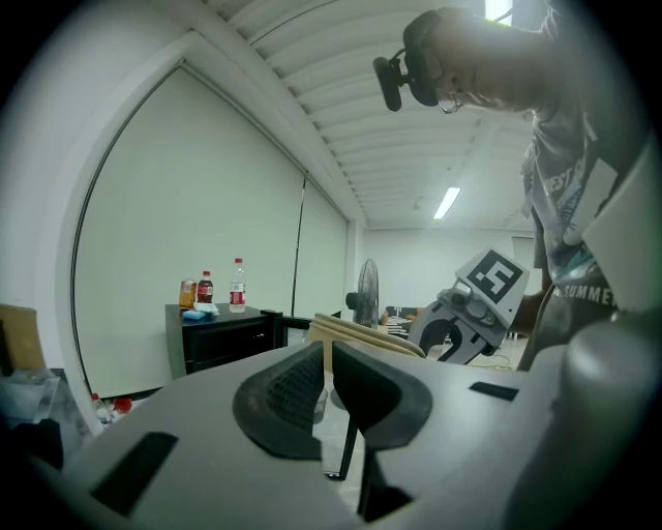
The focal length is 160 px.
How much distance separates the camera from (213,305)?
0.497m

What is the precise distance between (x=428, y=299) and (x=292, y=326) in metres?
3.619

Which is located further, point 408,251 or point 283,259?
point 408,251

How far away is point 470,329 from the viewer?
14.3 centimetres

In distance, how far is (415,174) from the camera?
2.093 meters

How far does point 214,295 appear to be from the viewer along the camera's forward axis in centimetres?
92.4

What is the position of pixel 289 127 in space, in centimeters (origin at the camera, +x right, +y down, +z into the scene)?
(-41.5, -138.7, 125.2)

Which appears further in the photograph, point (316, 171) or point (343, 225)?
point (343, 225)

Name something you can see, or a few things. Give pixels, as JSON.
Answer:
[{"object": "container", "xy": [362, 334]}]

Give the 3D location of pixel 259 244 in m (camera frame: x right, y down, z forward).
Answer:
(-0.619, -0.175, 1.286)

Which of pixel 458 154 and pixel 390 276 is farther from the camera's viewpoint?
pixel 390 276

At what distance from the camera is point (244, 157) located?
1069 mm

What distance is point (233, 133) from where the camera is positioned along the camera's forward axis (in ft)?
3.028

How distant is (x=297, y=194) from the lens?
1.770 m

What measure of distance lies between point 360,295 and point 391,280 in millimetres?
2502

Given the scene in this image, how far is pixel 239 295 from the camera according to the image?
593 mm

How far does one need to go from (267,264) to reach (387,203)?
9.118 feet

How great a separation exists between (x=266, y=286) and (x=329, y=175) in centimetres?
172.6
